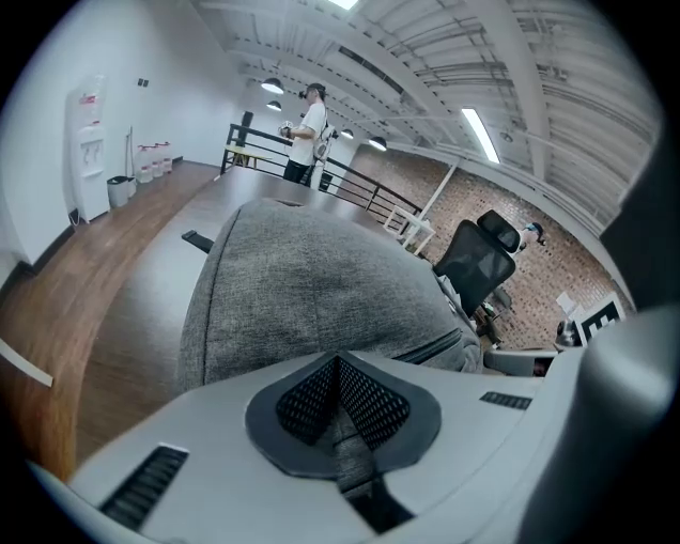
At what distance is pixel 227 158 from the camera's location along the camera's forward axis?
6.035 feet

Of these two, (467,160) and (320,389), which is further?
(467,160)

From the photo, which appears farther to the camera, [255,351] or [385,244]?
[385,244]

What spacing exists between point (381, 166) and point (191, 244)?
577.8 centimetres

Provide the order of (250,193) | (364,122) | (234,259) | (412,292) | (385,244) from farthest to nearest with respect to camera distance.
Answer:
(364,122) > (250,193) > (385,244) > (412,292) > (234,259)

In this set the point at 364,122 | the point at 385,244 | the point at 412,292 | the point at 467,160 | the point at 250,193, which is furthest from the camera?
the point at 364,122

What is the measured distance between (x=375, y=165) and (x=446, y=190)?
8.413ft

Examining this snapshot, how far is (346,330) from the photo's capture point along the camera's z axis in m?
0.12

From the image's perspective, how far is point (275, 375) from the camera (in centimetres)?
7.6

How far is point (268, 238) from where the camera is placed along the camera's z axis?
126 millimetres

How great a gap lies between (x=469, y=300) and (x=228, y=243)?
133.8 centimetres

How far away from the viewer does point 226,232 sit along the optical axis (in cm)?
12.8

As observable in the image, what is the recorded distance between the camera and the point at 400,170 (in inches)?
161.21

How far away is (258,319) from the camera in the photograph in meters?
0.09

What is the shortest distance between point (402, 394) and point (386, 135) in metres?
6.41

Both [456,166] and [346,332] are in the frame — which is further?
[456,166]

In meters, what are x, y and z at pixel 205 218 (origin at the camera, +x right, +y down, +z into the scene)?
(-0.274, -0.108, 0.262)

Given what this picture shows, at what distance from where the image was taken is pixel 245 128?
5.788ft

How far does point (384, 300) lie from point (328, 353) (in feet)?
0.20

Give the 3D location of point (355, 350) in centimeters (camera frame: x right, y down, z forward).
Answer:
(1.2, 5.8, 11.3)

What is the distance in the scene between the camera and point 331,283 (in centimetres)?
12.0

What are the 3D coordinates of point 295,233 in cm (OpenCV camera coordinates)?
(-3.9, -3.4, 13.7)

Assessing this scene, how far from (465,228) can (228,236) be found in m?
1.30
